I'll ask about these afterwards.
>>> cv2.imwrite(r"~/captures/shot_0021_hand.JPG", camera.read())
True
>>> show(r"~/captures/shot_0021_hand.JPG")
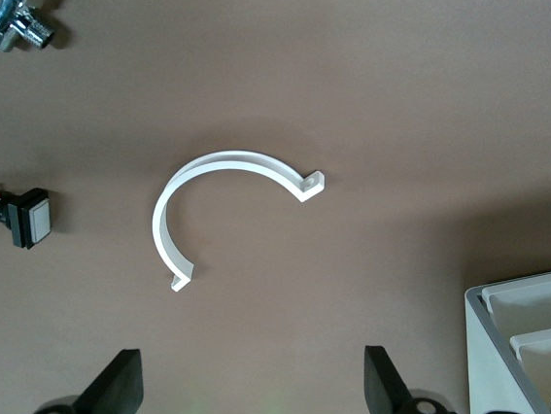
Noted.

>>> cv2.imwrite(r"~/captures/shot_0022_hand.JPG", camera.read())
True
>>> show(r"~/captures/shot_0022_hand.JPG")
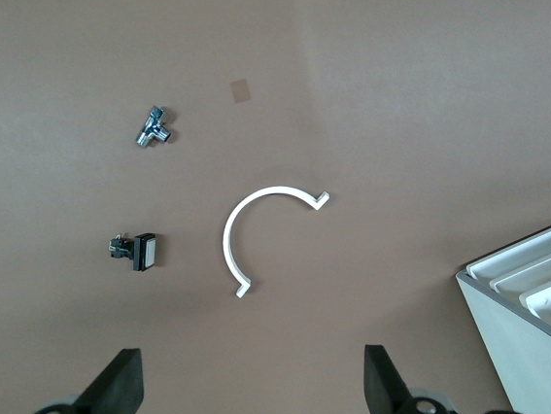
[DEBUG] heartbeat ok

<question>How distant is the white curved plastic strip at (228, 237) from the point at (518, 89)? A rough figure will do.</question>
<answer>Roughly 47 cm</answer>
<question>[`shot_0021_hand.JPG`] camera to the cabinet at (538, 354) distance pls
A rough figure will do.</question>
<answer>Roughly 35 cm</answer>
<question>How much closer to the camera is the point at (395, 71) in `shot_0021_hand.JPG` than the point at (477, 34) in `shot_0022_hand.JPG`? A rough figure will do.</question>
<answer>22 cm</answer>
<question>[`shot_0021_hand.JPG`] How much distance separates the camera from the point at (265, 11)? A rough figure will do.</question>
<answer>Roughly 28 cm</answer>
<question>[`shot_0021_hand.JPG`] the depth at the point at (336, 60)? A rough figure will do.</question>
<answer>Roughly 30 cm</answer>
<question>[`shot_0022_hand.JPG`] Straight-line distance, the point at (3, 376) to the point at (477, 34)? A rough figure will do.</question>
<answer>Roughly 87 cm</answer>
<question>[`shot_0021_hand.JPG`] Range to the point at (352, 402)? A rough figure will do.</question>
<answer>Roughly 55 cm</answer>
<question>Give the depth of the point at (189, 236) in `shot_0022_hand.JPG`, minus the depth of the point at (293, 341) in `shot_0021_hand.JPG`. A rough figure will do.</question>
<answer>8 cm</answer>
